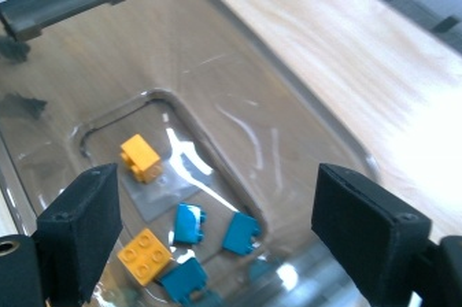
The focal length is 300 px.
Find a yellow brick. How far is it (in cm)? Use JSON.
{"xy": [140, 158], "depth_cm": 25.0}
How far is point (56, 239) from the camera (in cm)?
6.7
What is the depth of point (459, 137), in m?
0.302
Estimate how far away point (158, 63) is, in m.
0.302
